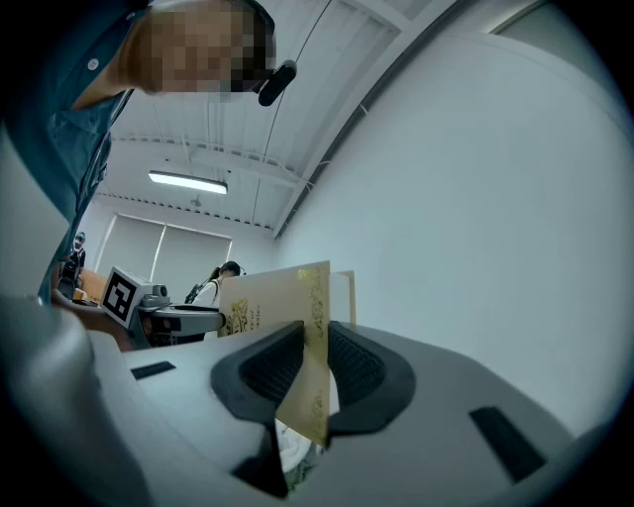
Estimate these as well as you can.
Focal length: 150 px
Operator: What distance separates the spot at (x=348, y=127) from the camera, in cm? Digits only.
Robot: 120.9
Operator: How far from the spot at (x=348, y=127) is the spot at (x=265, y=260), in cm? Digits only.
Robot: 310.3
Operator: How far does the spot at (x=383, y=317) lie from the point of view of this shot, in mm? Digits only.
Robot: 620
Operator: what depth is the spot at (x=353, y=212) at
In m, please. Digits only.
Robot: 0.989
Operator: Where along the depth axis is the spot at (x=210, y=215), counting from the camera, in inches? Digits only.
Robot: 116.9
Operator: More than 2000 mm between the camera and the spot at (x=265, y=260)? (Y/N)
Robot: Y
